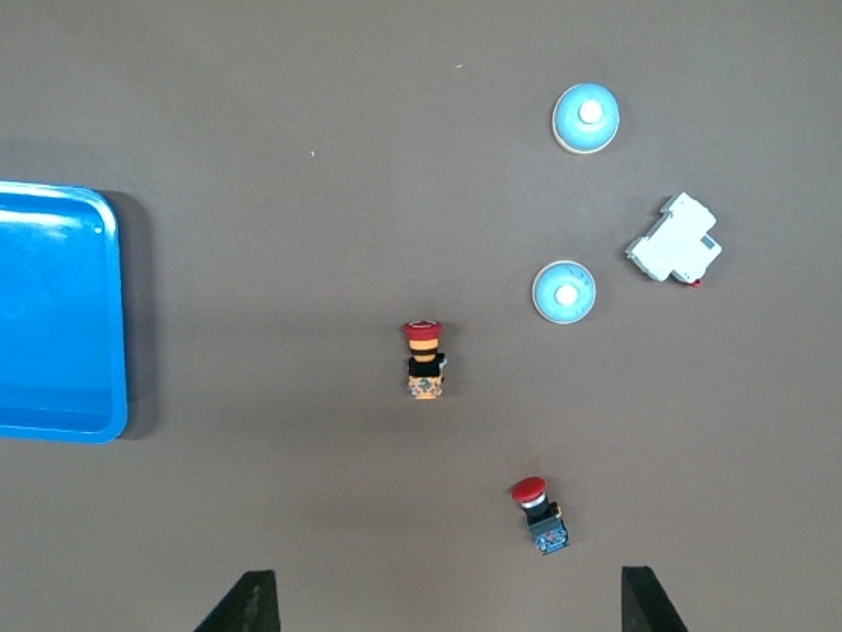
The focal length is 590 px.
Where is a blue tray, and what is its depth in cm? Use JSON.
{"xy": [62, 326], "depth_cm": 62.2}
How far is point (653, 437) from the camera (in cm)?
63.4
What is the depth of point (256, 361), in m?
0.628
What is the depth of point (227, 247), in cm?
60.4
